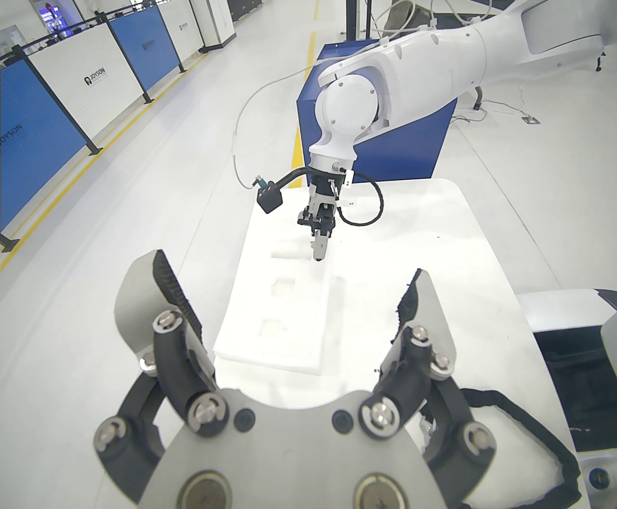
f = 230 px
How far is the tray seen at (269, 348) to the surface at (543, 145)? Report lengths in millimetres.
2486 millimetres.
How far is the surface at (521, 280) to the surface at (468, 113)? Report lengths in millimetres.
1738 millimetres.
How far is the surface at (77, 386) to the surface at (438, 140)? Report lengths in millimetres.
1806 millimetres.
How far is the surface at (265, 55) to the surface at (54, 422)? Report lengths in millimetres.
5274 millimetres.
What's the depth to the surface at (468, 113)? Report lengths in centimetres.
196 centimetres.
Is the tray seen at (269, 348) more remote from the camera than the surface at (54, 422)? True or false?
False.
